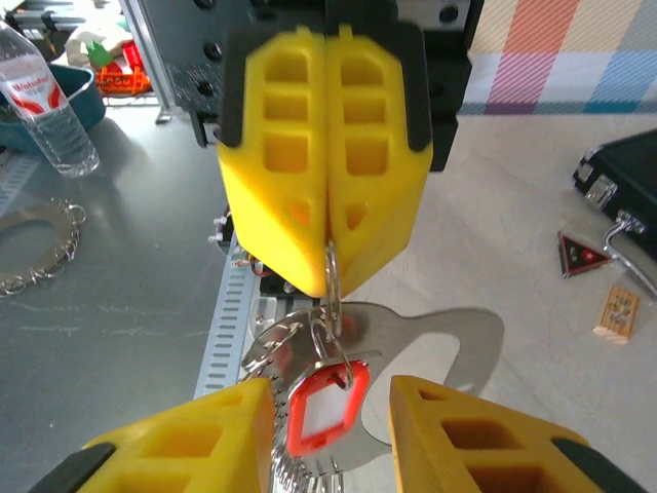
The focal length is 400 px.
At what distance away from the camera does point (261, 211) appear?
90 millimetres

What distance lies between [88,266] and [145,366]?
167 mm

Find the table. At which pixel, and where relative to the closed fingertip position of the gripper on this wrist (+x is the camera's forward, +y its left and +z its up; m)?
(493, 205), offset (0.445, -0.225, 0.091)

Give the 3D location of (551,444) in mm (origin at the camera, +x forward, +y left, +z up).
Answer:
(61, -35, -30)

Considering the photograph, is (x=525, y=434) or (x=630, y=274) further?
(x=630, y=274)

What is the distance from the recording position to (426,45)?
13.3 cm

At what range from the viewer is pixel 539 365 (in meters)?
0.400

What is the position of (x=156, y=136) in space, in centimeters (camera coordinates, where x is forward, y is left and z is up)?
(66.4, 27.6, 18.5)

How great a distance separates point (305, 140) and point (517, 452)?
7.3cm

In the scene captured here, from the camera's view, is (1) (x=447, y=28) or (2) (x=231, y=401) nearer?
(2) (x=231, y=401)

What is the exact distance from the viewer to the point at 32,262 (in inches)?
19.68

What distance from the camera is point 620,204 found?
481 mm

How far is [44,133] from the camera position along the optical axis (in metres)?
0.542

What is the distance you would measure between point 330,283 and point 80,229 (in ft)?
1.829

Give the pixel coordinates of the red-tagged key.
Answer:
(320, 397)

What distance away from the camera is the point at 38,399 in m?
0.397

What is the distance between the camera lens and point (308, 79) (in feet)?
0.321

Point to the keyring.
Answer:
(332, 293)

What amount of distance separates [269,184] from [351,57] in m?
0.041

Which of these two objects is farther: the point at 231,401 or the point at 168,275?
the point at 168,275
